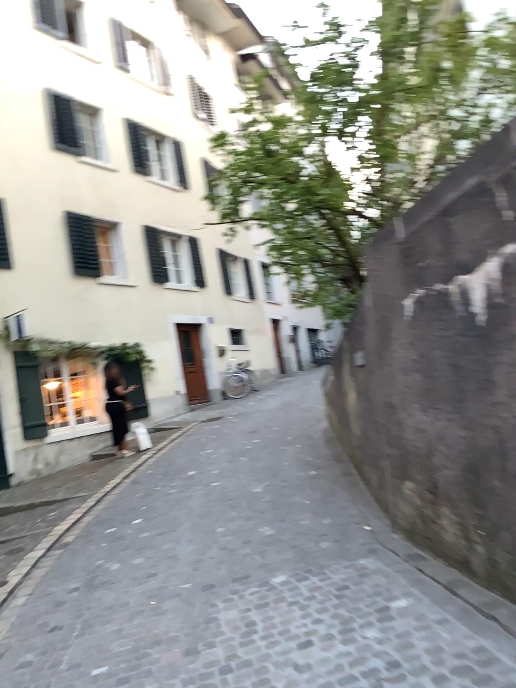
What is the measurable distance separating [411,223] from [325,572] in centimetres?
234

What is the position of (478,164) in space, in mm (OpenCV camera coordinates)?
(1136, -885, 2934)

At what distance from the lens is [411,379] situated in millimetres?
3820

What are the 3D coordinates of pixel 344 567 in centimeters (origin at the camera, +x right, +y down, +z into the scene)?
(57, 150, 372)

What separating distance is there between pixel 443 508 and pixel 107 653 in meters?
2.08

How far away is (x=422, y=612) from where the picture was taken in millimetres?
2932

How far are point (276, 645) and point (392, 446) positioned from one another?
1.76 m

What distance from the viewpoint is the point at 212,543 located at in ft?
15.6

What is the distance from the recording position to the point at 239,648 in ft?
9.66

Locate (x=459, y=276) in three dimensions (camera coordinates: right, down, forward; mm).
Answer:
(1116, -329, 3150)

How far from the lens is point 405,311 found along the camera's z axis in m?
3.87

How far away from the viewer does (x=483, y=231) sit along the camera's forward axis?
289cm

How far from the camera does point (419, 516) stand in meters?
3.73

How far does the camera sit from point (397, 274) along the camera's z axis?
3.94 m

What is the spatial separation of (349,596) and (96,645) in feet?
4.83

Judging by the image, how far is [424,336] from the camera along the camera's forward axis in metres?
3.60
